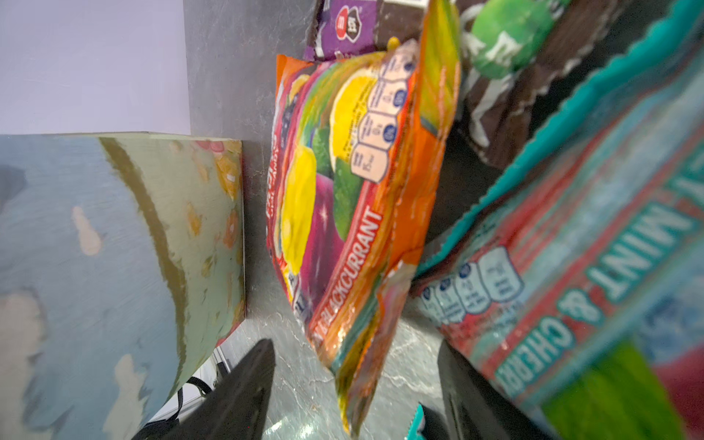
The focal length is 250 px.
wrist frame vert delta from the gripper's centerline to the purple snack at [347, 23] ... Up: 4 inches.
the teal snack at [571, 247] horizontal side vs hand ... Right.
Image-frame vertical shift to point the fingers at the teal snack at [571, 247] ... Up.
Aim at the orange snack at [354, 183] image vertical direction ... Up.
